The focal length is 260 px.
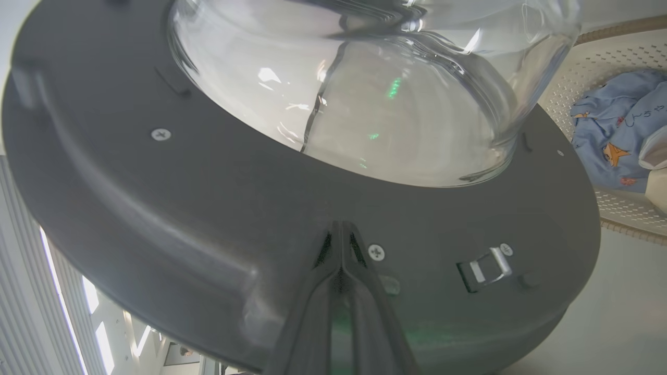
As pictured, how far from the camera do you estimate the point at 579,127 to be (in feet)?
1.327

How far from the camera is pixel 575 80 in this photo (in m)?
0.391

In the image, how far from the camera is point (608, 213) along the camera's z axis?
39.8cm

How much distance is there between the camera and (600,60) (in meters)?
0.349

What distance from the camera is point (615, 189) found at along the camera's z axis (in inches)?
14.61

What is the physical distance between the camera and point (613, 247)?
38.5 cm

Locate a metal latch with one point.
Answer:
[488,265]

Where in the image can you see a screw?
[377,253]

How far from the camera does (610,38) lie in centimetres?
30.2

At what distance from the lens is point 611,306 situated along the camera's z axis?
38.4 centimetres

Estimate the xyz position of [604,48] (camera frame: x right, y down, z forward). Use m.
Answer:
(0.364, -0.185, 0.323)

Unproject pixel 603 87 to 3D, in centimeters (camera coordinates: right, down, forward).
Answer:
(41.2, -15.1, 37.2)
